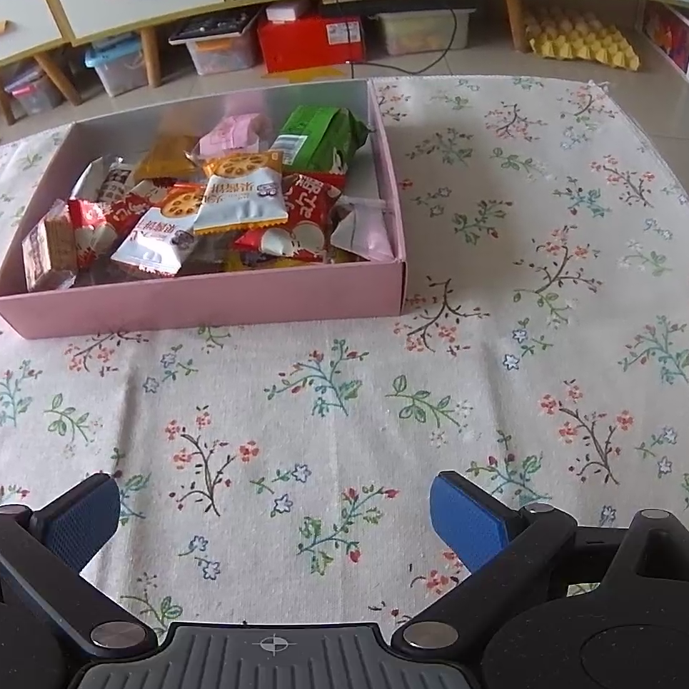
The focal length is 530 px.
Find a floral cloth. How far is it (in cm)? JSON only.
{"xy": [578, 355], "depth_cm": 25.8}
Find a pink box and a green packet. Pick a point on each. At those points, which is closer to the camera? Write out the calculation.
Pink box: at (320, 291), depth ≈ 27.8 cm
Green packet: at (316, 143), depth ≈ 32.2 cm
Comparison: 27.8 < 32.2
Closer: pink box
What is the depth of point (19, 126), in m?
1.209
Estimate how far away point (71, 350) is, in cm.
31.7
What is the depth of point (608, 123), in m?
0.361
